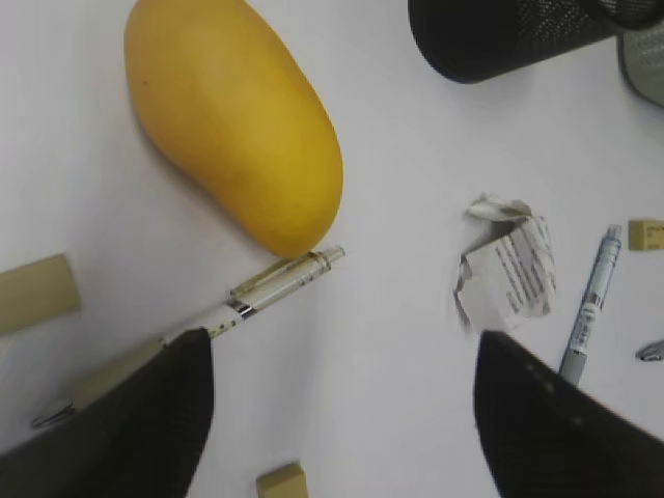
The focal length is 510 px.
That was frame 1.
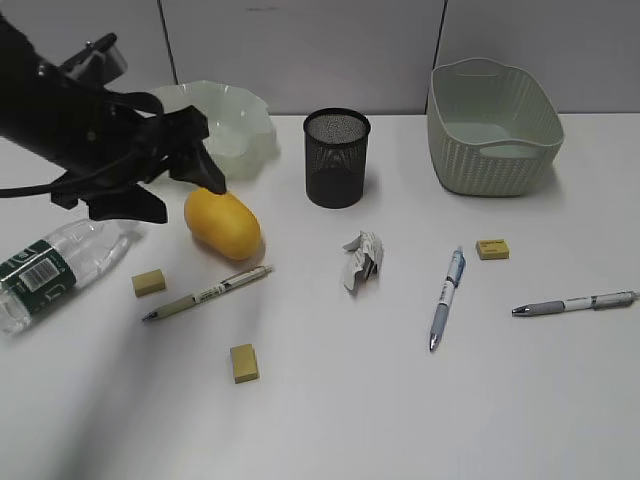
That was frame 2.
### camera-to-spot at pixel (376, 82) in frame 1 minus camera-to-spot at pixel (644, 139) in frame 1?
-0.109 m

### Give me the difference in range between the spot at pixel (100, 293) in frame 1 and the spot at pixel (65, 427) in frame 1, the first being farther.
0.133 m

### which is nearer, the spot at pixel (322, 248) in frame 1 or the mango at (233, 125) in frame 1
the mango at (233, 125) in frame 1

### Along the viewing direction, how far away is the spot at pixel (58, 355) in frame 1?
0.205 m

